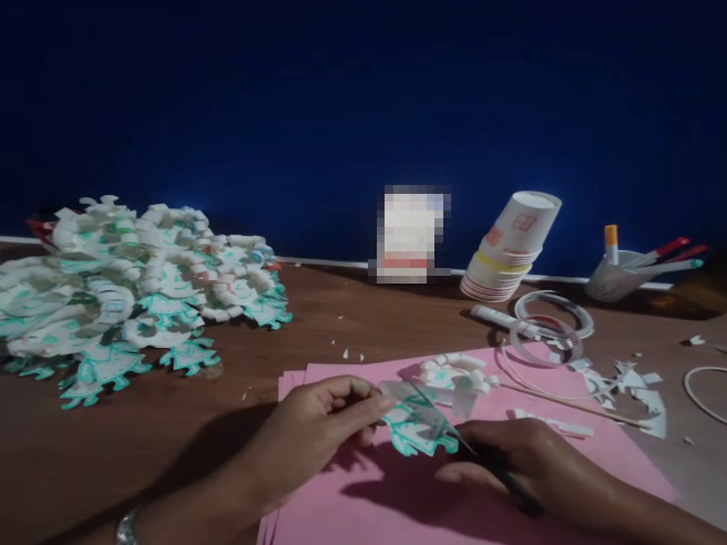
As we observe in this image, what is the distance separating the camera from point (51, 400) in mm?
315

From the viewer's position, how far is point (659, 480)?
275 mm

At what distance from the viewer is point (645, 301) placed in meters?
0.494

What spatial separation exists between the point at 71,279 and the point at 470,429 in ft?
1.272

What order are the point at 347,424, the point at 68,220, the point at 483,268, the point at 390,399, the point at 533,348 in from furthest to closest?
the point at 483,268, the point at 533,348, the point at 68,220, the point at 390,399, the point at 347,424

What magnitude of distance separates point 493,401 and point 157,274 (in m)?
0.379

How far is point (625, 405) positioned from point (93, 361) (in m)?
0.527

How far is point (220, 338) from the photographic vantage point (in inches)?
15.54

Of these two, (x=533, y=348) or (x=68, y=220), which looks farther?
(x=533, y=348)

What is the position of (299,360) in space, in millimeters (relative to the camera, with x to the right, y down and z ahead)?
(-69, 126, 369)

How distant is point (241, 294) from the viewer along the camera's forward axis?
417 millimetres

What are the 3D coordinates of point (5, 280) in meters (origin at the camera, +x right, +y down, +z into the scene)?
(-0.336, 0.011, 0.340)

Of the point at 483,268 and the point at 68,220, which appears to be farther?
the point at 483,268

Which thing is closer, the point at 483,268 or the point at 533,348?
the point at 533,348

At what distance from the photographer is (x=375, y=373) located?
1.169 feet

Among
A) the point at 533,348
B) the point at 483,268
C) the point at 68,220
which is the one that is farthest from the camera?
the point at 483,268

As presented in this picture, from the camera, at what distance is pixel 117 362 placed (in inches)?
13.25

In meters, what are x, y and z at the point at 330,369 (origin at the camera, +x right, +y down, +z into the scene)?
(-0.034, 0.137, 0.360)

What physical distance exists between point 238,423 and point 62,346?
0.633 ft

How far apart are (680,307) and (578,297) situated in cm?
12.7

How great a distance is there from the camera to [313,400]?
241mm

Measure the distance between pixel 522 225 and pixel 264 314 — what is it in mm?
319

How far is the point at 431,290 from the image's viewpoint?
1.598 ft
